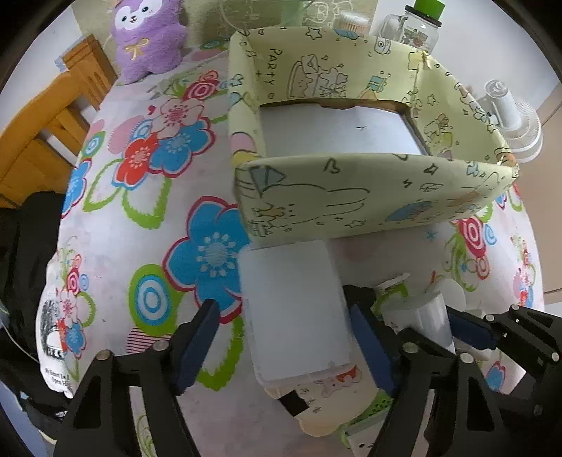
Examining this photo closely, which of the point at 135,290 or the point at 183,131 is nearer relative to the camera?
the point at 135,290

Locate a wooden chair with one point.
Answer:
(46, 119)

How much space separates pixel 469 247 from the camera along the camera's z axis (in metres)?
0.164

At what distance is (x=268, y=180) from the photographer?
0.226 ft

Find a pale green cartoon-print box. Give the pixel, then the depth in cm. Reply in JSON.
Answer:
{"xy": [351, 196], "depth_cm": 8.6}

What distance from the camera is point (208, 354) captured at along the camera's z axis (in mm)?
136

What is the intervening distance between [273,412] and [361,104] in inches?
12.00

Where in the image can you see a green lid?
[430, 8]

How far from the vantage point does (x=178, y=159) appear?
0.178 metres

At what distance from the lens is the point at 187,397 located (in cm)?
12.5

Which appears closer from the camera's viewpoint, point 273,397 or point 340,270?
point 273,397

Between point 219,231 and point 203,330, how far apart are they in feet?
0.299

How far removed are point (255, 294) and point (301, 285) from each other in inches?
1.10

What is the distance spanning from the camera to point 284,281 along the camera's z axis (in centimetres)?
12.7

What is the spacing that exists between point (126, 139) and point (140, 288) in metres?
0.184

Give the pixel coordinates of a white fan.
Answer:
(513, 116)

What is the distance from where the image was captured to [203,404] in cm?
12.4

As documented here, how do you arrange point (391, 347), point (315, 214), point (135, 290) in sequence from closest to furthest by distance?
point (391, 347) < point (315, 214) < point (135, 290)

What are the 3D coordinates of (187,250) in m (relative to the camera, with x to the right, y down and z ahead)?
(-0.074, 0.004, 0.155)

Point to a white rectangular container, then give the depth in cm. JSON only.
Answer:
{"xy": [295, 309], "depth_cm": 12.0}

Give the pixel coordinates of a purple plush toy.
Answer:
[147,38]

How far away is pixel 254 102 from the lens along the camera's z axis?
0.088 metres

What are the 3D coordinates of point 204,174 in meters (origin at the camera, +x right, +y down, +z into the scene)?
(-0.069, -0.062, 0.174)
